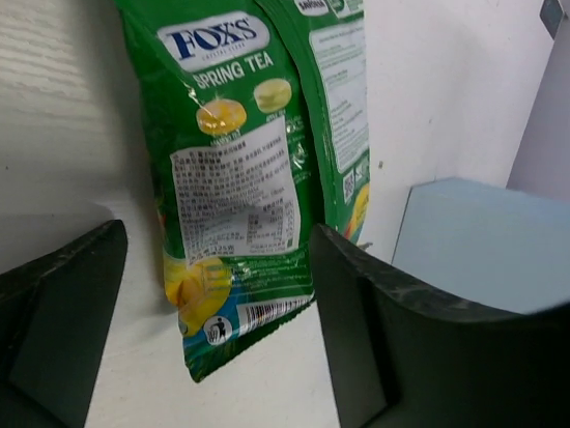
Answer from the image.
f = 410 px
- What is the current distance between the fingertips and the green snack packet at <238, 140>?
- 3.5 centimetres
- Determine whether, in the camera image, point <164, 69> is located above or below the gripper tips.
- above
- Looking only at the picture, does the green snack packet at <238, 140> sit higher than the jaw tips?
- yes
